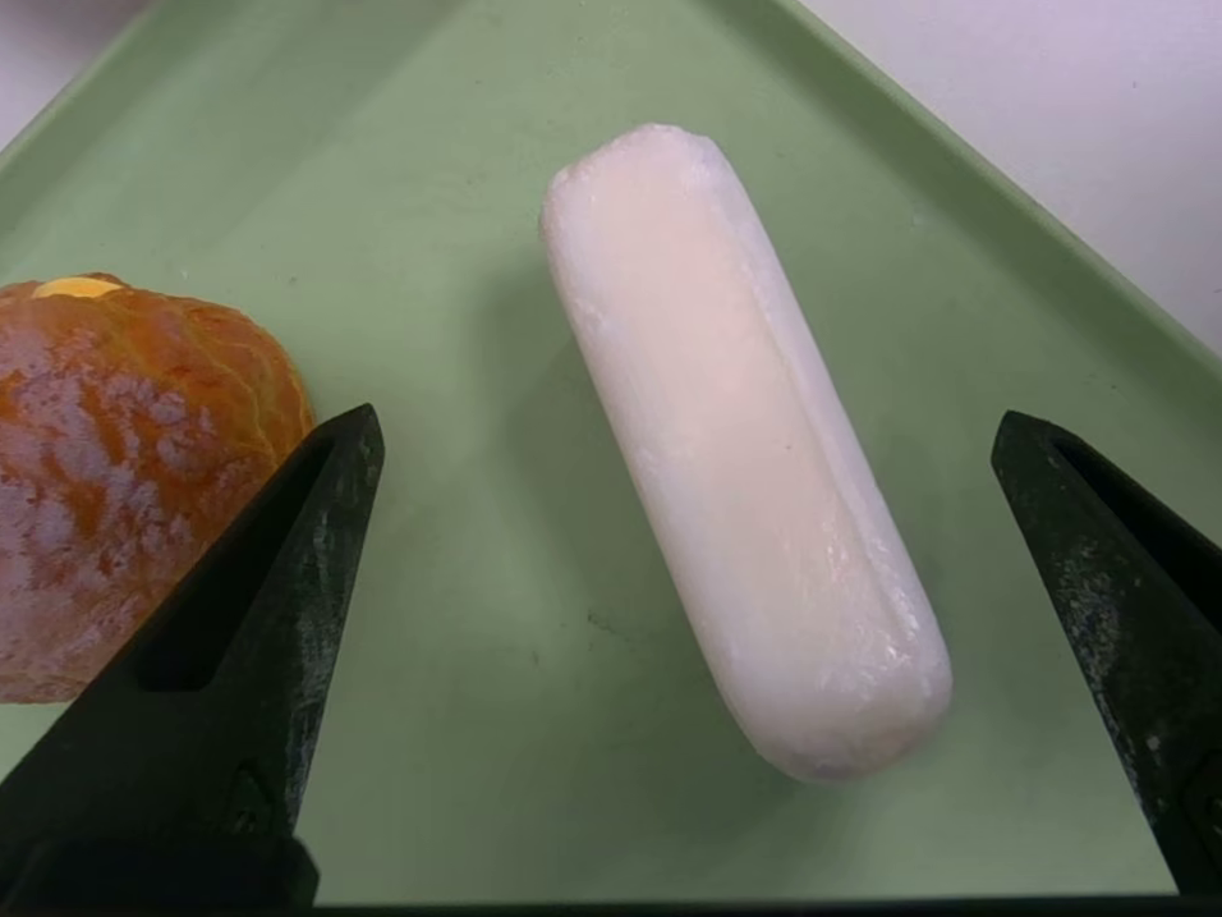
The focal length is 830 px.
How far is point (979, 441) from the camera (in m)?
0.15
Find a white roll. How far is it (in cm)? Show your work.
Location: (785, 554)
Endpoints: (608, 143), (876, 769)
Size in the image = √((876 - 608)² + (769 - 143)²) = 681 px
Real size ≈ 8.2 cm
Depth = focal length × real size / size in the image = 830 × 8.2 / 681 = 10.0 cm
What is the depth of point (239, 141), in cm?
17.5
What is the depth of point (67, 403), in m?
0.12
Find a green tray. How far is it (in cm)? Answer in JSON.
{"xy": [302, 151], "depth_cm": 17.3}
